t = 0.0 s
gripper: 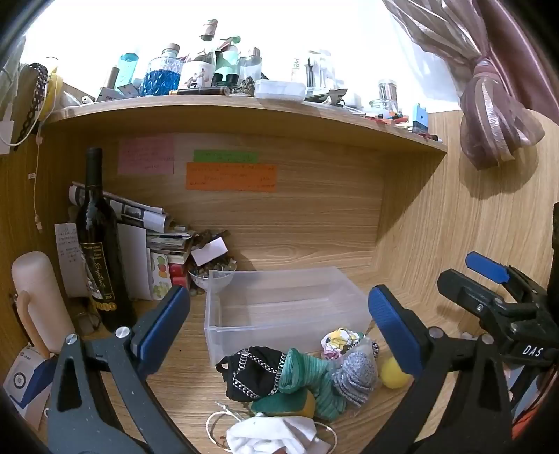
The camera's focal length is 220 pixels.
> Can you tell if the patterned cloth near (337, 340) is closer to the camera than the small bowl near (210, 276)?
yep
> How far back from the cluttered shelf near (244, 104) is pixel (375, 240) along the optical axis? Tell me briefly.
0.367 metres farther.
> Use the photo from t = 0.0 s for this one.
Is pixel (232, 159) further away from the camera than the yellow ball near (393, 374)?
yep
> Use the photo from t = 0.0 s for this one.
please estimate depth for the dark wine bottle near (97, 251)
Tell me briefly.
About 0.214 metres.
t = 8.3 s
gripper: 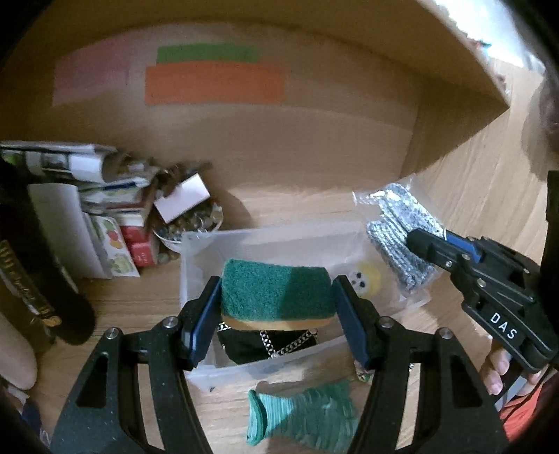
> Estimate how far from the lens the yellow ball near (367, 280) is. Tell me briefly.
It's roughly 0.253 metres from the lens.
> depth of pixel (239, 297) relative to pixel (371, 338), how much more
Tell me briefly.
It's 0.034 metres deeper.
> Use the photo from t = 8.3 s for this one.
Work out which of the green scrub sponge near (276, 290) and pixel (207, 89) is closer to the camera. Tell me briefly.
the green scrub sponge near (276, 290)
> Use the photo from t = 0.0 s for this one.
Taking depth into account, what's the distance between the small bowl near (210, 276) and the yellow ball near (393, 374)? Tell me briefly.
It's about 0.325 metres.
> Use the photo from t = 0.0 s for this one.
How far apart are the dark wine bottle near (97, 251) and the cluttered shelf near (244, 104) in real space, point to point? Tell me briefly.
Close to 0.276 metres.
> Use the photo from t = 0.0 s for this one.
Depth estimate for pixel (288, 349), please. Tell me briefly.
0.270 metres or so.
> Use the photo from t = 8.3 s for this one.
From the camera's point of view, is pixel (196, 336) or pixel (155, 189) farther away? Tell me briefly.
Pixel (155, 189) is farther.
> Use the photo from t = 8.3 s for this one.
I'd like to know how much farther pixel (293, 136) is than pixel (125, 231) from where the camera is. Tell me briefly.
0.117 metres farther.
